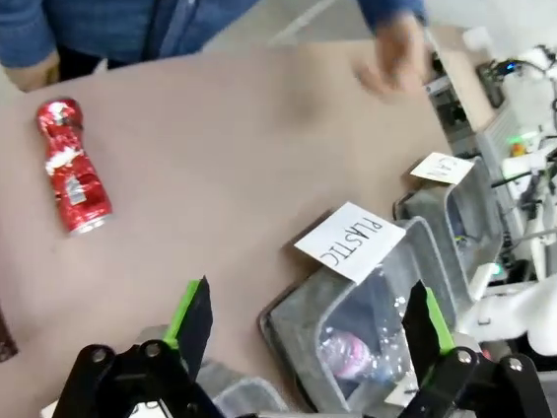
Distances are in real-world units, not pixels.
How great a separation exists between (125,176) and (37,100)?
0.451ft

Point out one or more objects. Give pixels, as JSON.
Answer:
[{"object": "red can", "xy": [70, 169]}]

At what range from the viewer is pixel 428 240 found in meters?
0.564

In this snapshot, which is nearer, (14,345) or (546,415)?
(546,415)

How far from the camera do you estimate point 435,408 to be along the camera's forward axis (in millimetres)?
73

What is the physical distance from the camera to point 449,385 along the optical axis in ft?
0.261

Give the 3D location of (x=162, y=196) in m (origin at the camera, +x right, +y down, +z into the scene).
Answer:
(-0.135, -0.014, 0.400)

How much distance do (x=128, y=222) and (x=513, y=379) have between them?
1.205 feet

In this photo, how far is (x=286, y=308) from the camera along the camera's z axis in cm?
42.6

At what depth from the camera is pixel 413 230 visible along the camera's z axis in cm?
57.1

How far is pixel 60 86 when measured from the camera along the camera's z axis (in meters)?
0.342

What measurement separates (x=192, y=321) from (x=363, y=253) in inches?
14.26

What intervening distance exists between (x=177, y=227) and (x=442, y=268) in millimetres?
442

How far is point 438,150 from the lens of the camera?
79.4 cm

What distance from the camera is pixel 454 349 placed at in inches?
3.71

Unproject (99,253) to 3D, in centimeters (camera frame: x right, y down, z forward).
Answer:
(-18.1, 4.6, 32.9)

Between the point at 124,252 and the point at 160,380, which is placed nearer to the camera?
the point at 160,380

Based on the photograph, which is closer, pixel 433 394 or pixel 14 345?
pixel 433 394
